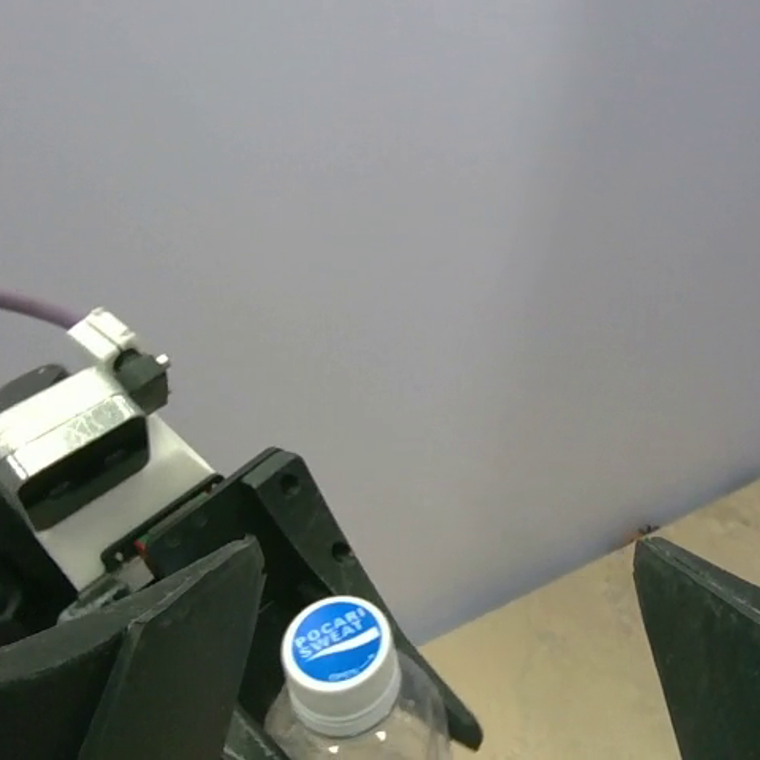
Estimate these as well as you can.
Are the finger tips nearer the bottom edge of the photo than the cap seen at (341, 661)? No.
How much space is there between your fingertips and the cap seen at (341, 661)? Estimated at 6.1 cm.
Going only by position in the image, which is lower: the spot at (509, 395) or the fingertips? In the image, the fingertips appear lower than the spot at (509, 395).
